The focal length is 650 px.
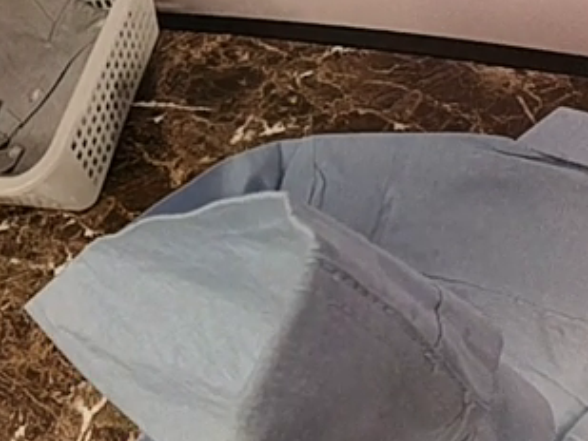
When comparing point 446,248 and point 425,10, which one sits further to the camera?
point 425,10

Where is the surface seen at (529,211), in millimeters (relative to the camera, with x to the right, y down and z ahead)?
(147, -3, 389)

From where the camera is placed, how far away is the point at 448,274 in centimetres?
39.1

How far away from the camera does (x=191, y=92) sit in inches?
21.00

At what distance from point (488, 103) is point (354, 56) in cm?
11.5

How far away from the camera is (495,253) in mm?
386

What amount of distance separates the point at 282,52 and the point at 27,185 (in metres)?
0.24

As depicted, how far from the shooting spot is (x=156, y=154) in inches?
20.15

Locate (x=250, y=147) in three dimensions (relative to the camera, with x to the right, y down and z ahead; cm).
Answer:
(-3.3, -5.5, 49.0)

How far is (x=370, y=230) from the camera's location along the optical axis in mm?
421

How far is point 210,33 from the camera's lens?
0.59m

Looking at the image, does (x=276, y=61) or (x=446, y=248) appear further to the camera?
(x=276, y=61)

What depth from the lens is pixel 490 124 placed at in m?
0.44

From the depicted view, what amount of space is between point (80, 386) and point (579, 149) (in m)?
0.37

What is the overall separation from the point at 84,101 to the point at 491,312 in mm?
292

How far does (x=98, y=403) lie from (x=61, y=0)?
36.8 centimetres

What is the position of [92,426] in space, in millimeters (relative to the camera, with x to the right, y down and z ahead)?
(-136, 144, 420)

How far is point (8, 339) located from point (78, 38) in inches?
10.82

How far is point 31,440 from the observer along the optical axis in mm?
426

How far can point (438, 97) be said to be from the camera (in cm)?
46.4
